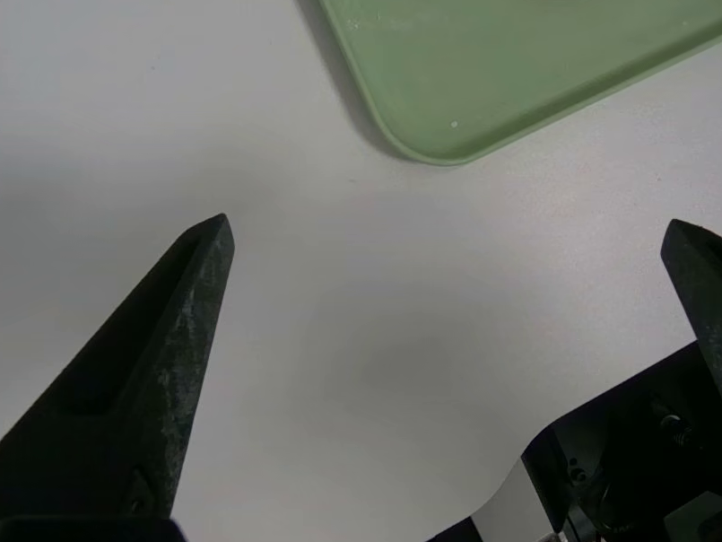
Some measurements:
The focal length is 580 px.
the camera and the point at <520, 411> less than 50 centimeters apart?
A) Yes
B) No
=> A) Yes
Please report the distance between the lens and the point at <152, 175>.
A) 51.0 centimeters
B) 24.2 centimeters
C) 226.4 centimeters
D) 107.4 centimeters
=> B) 24.2 centimeters
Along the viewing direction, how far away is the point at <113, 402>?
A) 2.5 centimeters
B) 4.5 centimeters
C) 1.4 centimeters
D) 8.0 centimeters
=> D) 8.0 centimeters
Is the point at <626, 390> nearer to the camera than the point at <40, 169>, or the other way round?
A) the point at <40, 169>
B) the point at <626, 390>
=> A) the point at <40, 169>
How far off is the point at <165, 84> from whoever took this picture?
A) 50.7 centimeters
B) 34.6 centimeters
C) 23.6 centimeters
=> C) 23.6 centimeters
